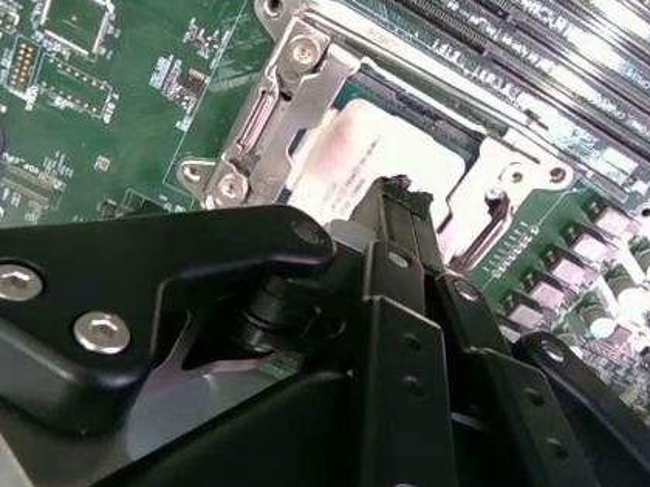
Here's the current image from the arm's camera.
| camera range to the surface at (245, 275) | 4.0 inches |
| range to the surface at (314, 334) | 4.4 inches |
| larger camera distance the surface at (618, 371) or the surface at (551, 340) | The surface at (618, 371) |
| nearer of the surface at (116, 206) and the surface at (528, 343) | The surface at (528, 343) |
